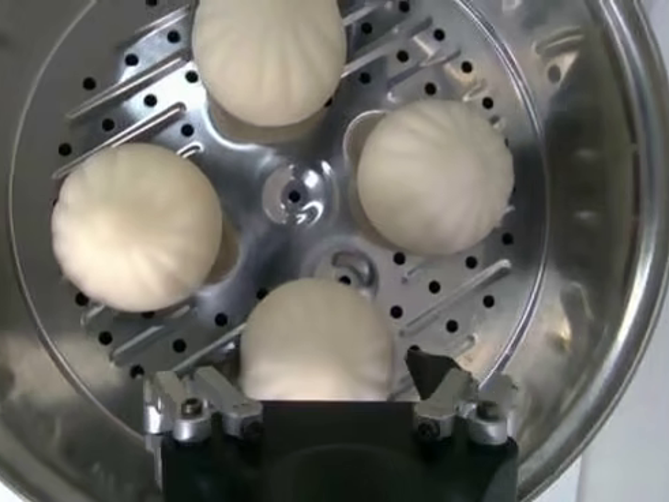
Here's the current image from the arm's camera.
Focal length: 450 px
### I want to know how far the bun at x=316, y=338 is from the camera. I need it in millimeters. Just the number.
204

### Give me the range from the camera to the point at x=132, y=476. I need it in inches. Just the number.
7.2

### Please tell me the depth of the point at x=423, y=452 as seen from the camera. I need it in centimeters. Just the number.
14.1

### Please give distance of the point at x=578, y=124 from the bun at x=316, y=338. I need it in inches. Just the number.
6.4

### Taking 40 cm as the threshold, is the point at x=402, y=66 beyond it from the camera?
No.

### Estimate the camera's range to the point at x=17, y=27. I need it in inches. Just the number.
7.6

